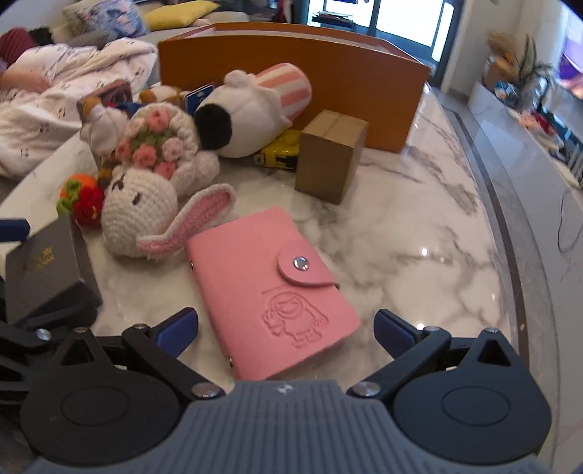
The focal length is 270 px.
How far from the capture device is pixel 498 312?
0.559ft

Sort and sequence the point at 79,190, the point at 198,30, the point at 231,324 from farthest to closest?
the point at 198,30 > the point at 79,190 > the point at 231,324

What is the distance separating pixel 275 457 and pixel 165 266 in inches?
6.38

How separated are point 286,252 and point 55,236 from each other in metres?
0.162

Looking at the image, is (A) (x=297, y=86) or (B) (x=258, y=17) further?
(B) (x=258, y=17)

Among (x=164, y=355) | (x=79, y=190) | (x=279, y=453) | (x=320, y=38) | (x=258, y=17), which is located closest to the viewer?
(x=279, y=453)

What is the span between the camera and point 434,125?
38.8cm

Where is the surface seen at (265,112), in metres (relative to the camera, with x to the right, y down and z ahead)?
(-0.017, -0.109, 0.204)

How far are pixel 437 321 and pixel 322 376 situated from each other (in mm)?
91

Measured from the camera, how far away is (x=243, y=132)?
7.95 inches

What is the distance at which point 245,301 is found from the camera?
0.142 metres

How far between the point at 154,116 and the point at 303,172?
0.124 metres

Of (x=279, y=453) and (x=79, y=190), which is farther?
(x=79, y=190)

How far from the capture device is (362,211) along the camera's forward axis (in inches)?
8.92

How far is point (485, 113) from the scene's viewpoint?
1.539 meters

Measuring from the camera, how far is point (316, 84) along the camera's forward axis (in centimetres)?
22.9

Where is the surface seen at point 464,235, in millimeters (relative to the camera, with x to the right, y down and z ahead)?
(169, -10, 222)

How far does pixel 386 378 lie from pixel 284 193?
0.191 meters

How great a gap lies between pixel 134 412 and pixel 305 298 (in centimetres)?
11.1

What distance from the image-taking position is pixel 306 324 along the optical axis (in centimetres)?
13.5

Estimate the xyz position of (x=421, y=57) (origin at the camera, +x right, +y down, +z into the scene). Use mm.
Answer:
(1452, -2031, 2157)

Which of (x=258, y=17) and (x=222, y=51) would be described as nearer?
(x=222, y=51)

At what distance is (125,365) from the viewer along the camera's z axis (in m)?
0.077
